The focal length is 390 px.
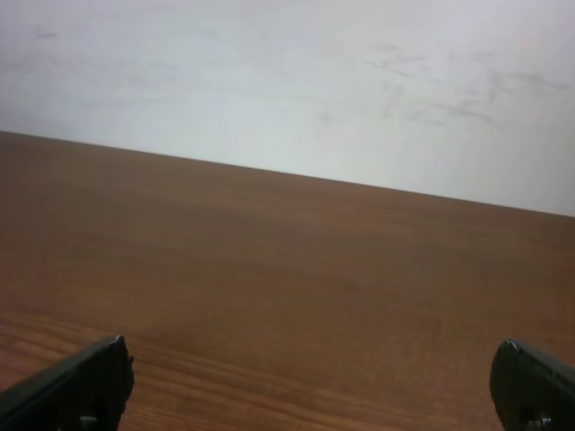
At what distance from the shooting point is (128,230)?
0.48m

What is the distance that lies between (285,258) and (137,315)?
164mm

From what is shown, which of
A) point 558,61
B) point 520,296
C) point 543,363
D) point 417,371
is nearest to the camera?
point 543,363

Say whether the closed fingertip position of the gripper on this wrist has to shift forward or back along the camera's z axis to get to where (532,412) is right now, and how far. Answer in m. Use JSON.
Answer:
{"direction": "back", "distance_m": 0.018}

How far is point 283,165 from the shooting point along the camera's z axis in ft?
2.17

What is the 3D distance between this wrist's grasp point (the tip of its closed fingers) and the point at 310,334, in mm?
254

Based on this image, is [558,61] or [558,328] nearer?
[558,328]

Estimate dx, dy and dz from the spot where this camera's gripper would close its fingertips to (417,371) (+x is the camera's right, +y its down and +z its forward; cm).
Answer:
(9.9, 9.2, 21.2)

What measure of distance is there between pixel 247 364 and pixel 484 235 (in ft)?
1.23

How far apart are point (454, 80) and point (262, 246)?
36.7 cm

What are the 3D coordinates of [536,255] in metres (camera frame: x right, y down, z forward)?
(0.316, 0.051, 0.473)

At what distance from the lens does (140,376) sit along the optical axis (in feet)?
0.96

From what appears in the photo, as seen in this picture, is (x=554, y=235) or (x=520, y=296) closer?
(x=520, y=296)

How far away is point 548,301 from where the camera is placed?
0.39 metres

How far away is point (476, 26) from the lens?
20.16 inches

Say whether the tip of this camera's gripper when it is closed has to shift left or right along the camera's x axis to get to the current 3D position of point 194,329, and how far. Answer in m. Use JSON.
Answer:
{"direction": "left", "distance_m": 0.084}

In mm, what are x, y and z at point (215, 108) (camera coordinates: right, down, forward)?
(-117, -175, 642)

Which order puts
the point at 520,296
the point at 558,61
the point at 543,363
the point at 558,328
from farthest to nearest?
the point at 558,61 → the point at 520,296 → the point at 558,328 → the point at 543,363

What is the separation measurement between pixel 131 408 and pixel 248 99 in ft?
1.56

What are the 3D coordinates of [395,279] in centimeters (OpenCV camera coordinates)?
(11.8, 6.9, 41.4)

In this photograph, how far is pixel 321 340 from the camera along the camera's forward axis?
13.06 inches

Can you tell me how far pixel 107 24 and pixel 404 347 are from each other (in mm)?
632

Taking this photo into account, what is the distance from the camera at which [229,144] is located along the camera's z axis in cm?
66.5

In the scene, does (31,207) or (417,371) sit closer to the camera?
(417,371)

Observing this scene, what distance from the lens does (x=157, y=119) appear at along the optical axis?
0.67 metres

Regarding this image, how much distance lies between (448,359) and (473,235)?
24.4cm

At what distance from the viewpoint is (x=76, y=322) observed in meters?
0.34
